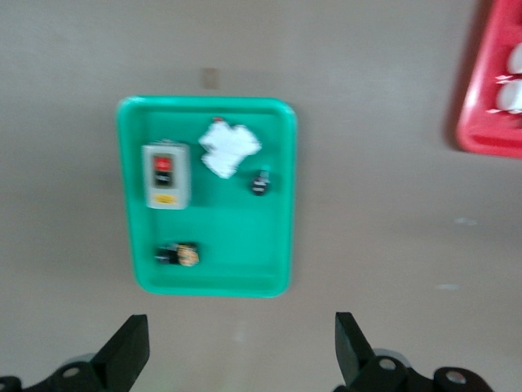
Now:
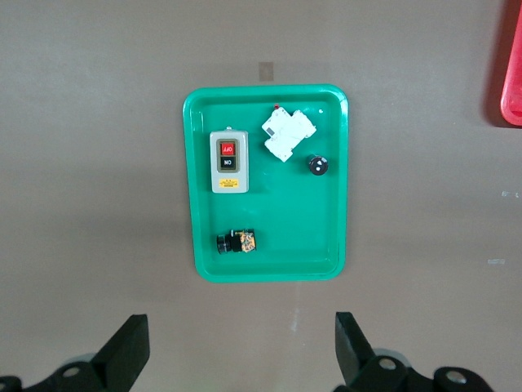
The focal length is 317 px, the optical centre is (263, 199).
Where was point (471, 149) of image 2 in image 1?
[428, 172]
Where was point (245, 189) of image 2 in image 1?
[183, 206]
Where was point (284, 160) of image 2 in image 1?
[225, 177]
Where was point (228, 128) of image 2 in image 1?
[165, 140]
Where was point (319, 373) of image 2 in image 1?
[263, 381]
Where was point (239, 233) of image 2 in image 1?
[180, 247]
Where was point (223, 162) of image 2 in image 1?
[158, 177]
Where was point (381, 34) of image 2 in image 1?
[337, 43]
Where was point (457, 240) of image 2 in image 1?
[408, 263]
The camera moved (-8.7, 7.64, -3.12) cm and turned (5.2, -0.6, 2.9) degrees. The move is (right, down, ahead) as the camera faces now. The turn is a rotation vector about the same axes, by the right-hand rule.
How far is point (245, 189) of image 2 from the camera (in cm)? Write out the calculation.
Match in image 1: (183, 206)
Lens distortion: small
With the camera's turn undone = (183, 206) rotated by (-5.2, 0.6, -2.9) degrees = (187, 239)
Shift in x = 187 - 245 = -58 px
Pixels from centre = 187 - 263 = -76 px
Depth = (focal length · move right - pixels from centre · move ahead) / shift = (317 · (-8.7) - (-76) · (-3.12)) / (-58) = (-2757.9 - 237.12) / (-58) = -2995.02 / (-58) = 51.6 cm
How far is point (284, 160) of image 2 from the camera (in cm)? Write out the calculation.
Match in image 1: (225, 177)
Lens distortion: small
With the camera's turn undone = (225, 177) rotated by (-5.2, 0.6, -2.9) degrees = (228, 208)
Shift in x = 228 - 284 = -56 px
Pixels from centre = 228 - 263 = -35 px
Depth = (focal length · move right - pixels from centre · move ahead) / shift = (317 · (-8.7) - (-35) · (-3.12)) / (-56) = (-2757.9 - 109.2) / (-56) = -2867.1 / (-56) = 51.2 cm
